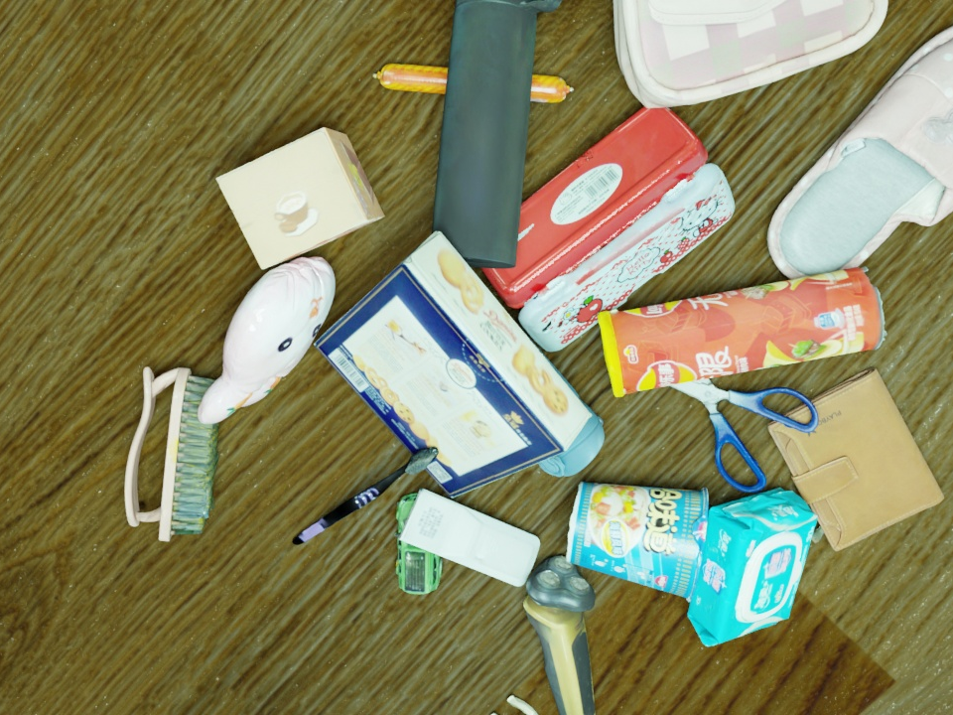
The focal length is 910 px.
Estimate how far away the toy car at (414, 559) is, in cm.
81.3
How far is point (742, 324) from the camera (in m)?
0.704
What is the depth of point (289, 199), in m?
0.690
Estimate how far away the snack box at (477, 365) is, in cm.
72.1
